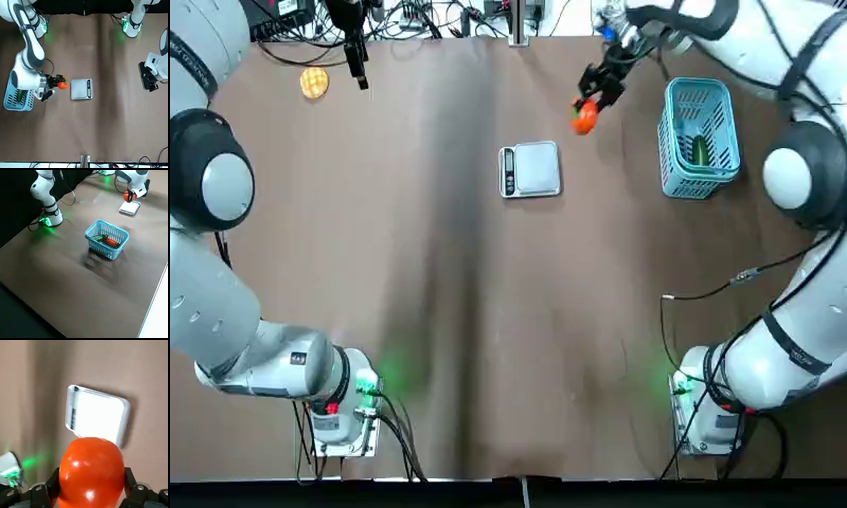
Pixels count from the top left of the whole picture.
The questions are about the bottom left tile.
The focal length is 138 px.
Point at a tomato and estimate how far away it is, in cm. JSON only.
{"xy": [92, 471], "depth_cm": 11.9}
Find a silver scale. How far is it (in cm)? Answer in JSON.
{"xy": [96, 414], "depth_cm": 36.3}
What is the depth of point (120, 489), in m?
0.133
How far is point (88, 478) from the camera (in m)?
0.118
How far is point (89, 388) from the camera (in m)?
0.397
